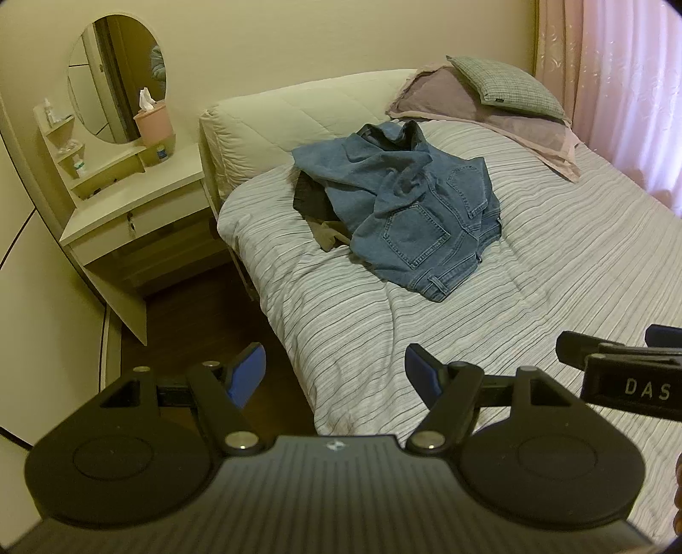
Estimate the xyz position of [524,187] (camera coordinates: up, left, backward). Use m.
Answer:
(0.256, -0.530, -0.789)

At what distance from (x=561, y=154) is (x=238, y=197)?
1098 mm

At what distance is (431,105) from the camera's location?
1.089 metres

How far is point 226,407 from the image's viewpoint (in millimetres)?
75

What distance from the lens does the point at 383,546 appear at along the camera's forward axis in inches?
1.42

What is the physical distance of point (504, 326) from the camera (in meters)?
0.548

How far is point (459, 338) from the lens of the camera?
0.540 m

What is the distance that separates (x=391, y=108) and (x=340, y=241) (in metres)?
0.787

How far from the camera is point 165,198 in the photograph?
0.912 meters

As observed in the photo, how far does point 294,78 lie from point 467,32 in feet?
3.306

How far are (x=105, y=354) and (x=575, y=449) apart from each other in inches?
61.55

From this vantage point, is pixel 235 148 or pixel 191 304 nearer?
pixel 235 148

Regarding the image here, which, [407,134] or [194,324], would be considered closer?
[407,134]

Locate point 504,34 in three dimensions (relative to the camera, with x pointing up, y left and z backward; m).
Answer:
(1.444, -0.976, -1.306)

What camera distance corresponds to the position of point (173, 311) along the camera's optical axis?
1.417 meters

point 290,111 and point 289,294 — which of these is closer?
point 289,294

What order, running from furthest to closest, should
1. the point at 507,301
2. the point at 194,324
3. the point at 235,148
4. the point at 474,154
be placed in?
1. the point at 194,324
2. the point at 235,148
3. the point at 474,154
4. the point at 507,301

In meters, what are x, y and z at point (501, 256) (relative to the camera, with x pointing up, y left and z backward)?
(0.045, -0.376, -0.681)

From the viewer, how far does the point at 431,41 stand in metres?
1.221

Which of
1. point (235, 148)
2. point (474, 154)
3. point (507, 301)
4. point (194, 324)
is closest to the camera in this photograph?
point (507, 301)

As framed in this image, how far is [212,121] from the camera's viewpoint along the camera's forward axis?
1.019 m

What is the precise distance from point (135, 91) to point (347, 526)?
4160 mm
